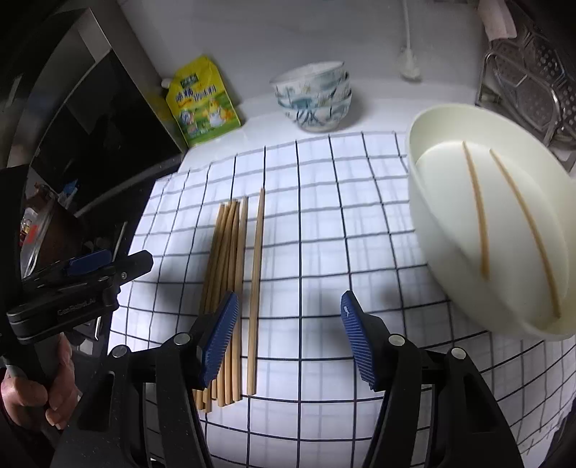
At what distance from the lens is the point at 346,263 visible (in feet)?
0.692

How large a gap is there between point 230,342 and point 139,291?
164 mm

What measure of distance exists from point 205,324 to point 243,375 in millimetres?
129

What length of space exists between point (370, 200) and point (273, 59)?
322 mm

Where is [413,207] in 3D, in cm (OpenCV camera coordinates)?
(11.7, -3.6, 18.3)

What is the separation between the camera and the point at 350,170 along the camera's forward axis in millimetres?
265

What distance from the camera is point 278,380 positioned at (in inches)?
6.74

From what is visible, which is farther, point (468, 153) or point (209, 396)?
point (468, 153)

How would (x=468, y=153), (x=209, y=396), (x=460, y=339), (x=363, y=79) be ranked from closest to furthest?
(x=460, y=339) → (x=209, y=396) → (x=468, y=153) → (x=363, y=79)

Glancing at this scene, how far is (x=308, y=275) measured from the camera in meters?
0.214

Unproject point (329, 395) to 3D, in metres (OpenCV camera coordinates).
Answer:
(0.034, 0.127, 0.155)

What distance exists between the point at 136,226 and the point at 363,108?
0.479m

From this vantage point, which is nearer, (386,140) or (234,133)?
(386,140)

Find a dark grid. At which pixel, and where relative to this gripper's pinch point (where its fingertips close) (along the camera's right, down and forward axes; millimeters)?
(324, 223), offset (38, -60, 109)

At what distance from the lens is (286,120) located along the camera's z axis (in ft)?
1.219

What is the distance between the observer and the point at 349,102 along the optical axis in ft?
0.906

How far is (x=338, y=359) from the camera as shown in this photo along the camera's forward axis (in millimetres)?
170

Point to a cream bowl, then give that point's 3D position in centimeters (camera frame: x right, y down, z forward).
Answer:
(450,288), at (13.2, 3.5, 14.3)

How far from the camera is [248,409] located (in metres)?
0.161
